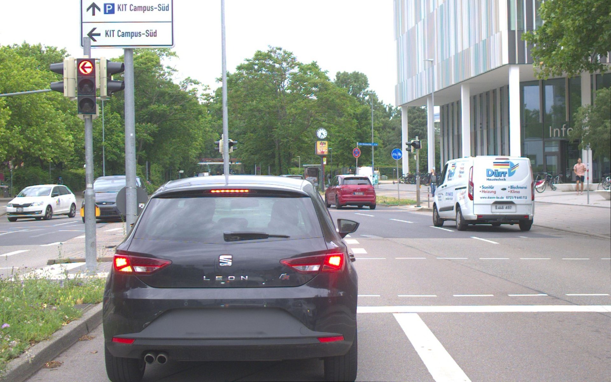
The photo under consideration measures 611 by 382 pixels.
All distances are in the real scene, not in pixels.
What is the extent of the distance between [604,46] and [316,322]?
20.2 metres

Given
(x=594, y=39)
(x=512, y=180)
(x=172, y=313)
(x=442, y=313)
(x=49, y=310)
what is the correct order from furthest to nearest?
(x=512, y=180), (x=594, y=39), (x=442, y=313), (x=49, y=310), (x=172, y=313)

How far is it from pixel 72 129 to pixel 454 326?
71.6 m

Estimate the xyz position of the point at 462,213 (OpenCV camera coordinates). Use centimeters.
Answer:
(436, 72, 2993)

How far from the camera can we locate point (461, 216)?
98.5 feet

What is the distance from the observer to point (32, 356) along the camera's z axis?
798cm

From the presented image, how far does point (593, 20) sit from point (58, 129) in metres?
58.7

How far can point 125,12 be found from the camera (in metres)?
20.1

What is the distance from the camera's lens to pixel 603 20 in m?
25.2

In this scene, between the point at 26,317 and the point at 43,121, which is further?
the point at 43,121

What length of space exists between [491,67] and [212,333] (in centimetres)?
7105

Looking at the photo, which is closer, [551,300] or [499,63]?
[551,300]

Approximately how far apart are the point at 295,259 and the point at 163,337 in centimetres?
99

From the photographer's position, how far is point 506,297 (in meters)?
12.9

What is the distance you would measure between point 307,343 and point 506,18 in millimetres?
67211

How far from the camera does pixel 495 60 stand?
75279 millimetres

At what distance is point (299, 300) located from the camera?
6.80 metres

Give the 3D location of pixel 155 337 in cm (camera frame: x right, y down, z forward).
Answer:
(-92, 93, 679)

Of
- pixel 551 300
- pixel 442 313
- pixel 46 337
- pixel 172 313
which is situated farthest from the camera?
pixel 551 300

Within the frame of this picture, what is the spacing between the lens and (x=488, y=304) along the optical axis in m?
12.1

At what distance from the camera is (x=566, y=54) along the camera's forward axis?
85.6 ft

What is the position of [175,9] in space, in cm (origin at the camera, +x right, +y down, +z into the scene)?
(-236, -326, 2015)

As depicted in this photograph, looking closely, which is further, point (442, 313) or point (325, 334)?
point (442, 313)
